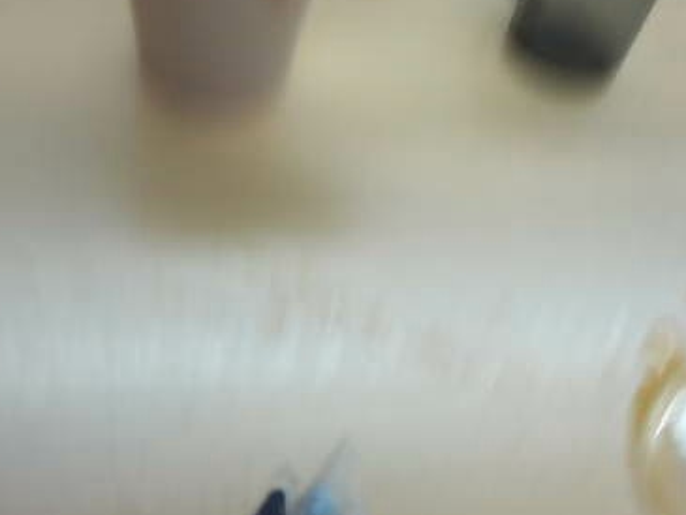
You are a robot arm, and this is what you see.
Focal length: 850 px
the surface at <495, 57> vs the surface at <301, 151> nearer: the surface at <301, 151>
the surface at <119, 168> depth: 0.28 m
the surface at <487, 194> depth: 0.30 m
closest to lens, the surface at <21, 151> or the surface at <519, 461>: the surface at <519, 461>
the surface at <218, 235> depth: 0.26 m
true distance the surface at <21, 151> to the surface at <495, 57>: 0.19 m
